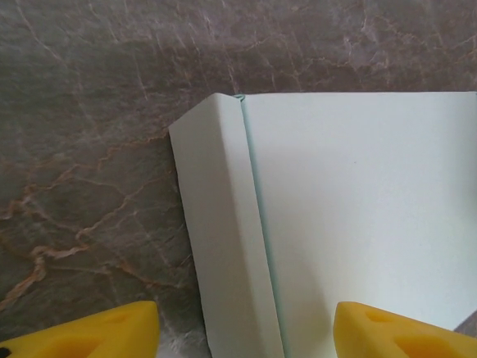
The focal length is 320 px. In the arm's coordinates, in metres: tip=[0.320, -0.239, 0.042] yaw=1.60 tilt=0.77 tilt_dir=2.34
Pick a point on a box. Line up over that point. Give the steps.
Box: pixel (352, 229)
Going straight down, the gripper lands at: (245, 316)
Gap right in the image ≈ 0.036 m
Gap up in the image ≈ 0.024 m
Image right, in the arm's axes = (cos(yaw), sin(yaw)) = (cos(1.60), sin(1.60)) = (-0.029, 1.000)
Image up, in the arm's axes = (-sin(yaw), cos(yaw)) = (-1.000, -0.029)
Move = gap right × image right + gap up × image up = 0.036 × (-0.029, 1.000) + 0.024 × (-1.000, -0.029) = (-0.025, 0.035) m
Goal = tip + move = (0.320, -0.239) + (-0.025, 0.035) = (0.295, -0.204) m
Length of the move = √((-0.025)² + 0.035²) = 0.043 m
Lined up before the move (within 0.02 m)? 0.043 ≥ 0.02, so no
